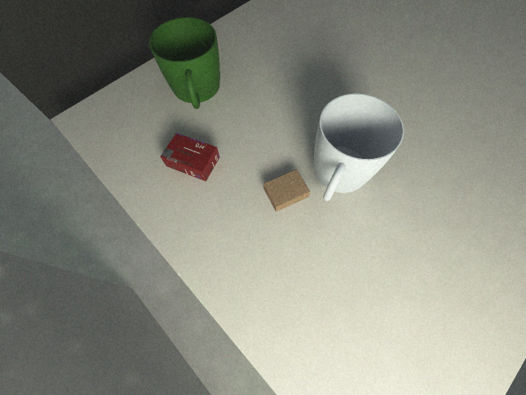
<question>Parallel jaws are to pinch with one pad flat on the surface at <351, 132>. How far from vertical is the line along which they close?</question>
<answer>Around 83 degrees</answer>
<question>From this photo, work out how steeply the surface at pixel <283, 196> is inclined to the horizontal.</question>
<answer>Around 0 degrees</answer>
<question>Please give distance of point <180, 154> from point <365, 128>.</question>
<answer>Around 26.3 cm</answer>
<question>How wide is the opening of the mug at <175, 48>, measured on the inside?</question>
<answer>Around 9.4 cm</answer>
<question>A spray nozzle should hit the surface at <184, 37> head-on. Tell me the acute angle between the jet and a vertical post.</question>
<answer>Around 86 degrees</answer>
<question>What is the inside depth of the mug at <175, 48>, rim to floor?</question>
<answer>Around 8.0 cm</answer>
